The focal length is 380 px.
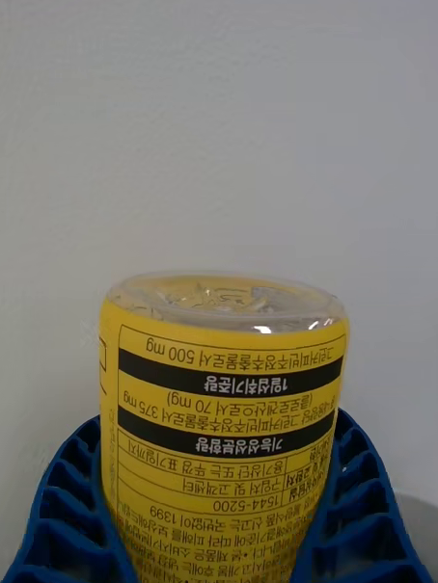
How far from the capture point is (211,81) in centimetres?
19.1

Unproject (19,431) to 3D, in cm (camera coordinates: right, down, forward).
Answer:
(-10.0, 7.0, 18.9)

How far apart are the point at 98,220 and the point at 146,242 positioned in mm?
26

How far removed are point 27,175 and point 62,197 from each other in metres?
0.017

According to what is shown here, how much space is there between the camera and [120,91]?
0.589 feet

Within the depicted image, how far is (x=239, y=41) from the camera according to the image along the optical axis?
191mm

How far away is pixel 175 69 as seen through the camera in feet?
0.605

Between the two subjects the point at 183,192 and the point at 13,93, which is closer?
the point at 13,93

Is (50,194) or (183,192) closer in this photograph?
(50,194)

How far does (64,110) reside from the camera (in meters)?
0.173

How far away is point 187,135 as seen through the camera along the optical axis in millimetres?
193

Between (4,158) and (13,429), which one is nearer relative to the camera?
(4,158)

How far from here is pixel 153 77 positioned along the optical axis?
18.2 centimetres

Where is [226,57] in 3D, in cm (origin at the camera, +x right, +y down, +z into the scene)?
(0.4, -11.9, 19.1)

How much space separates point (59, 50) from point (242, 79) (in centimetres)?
8.9

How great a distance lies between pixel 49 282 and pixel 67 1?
12.7 cm

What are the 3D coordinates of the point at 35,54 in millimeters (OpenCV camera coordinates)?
(-81, -105, 165)

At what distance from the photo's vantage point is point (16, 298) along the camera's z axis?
17.7cm

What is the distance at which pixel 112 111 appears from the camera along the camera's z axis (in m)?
0.180

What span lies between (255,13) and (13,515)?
0.289m

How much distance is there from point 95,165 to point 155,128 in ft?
0.114
